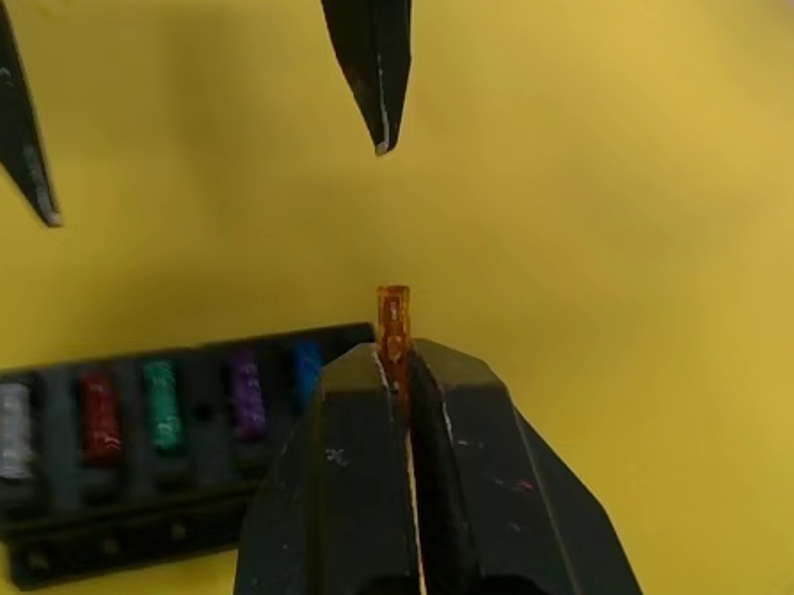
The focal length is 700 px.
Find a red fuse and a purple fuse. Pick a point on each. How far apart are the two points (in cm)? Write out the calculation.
Red fuse: pixel (96, 391), depth ≈ 14.8 cm
Purple fuse: pixel (247, 396), depth ≈ 15.4 cm
Offset in the image plane ≈ 3.1 cm
Depth offset = 15.4 − 14.8 = 0.6 cm
Total distance = √(offset in the image plane² + depth offset²) = √(3.1² + 0.6²) = 3.2 cm
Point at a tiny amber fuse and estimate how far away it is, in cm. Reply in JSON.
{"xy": [393, 297], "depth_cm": 10.0}
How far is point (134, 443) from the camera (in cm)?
14.9
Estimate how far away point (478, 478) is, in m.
0.067
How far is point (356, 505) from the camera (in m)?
0.063
